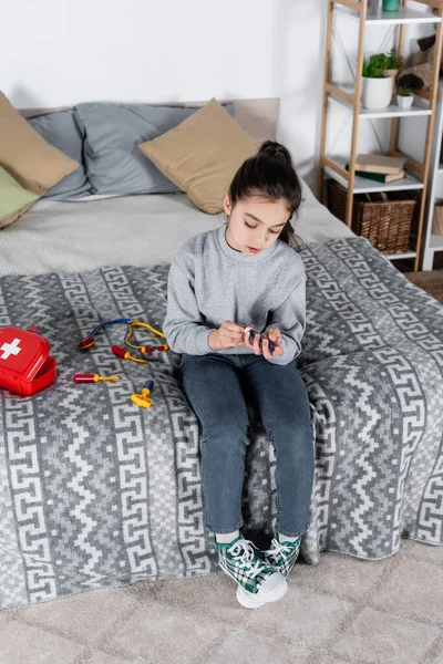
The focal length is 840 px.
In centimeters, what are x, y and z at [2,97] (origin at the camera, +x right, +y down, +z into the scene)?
(-80, -86, 310)

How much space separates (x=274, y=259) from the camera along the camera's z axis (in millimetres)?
1965

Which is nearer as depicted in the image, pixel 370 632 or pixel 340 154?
pixel 370 632

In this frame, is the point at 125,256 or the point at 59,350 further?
the point at 125,256

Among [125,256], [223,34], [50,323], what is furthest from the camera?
[223,34]

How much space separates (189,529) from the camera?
1.92 meters

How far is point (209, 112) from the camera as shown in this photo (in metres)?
3.20

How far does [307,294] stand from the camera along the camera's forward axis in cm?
238

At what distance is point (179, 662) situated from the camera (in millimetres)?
1747

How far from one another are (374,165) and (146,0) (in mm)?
1096

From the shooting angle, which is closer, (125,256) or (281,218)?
(281,218)

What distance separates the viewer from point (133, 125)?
10.6ft

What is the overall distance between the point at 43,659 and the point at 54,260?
1.27m

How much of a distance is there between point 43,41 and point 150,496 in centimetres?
207

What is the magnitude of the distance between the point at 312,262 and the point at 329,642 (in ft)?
3.87

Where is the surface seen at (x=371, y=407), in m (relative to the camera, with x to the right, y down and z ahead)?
(0.34, 0.17, 1.91)

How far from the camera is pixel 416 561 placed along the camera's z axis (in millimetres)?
2021

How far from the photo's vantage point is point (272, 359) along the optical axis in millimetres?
1912

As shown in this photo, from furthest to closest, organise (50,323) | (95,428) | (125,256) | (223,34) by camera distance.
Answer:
1. (223,34)
2. (125,256)
3. (50,323)
4. (95,428)

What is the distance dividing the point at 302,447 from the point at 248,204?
21.2 inches

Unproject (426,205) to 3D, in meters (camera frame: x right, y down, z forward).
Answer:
(0.85, -0.53, 3.50)

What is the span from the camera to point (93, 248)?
107 inches

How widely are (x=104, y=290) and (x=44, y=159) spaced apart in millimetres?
826
